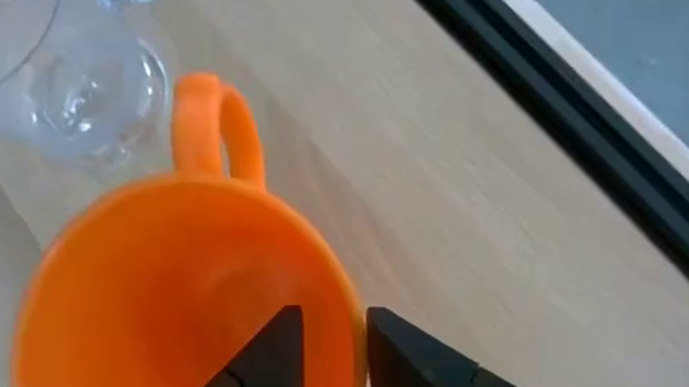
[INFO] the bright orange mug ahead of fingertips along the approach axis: 2.7 centimeters
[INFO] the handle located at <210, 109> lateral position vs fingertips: left: 3.4 centimeters
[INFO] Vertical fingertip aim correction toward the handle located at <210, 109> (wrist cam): up
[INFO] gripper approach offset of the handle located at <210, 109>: 3.3 centimeters
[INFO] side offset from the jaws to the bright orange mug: left: 4.4 centimeters
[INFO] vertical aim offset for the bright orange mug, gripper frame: up: 0.3 centimeters
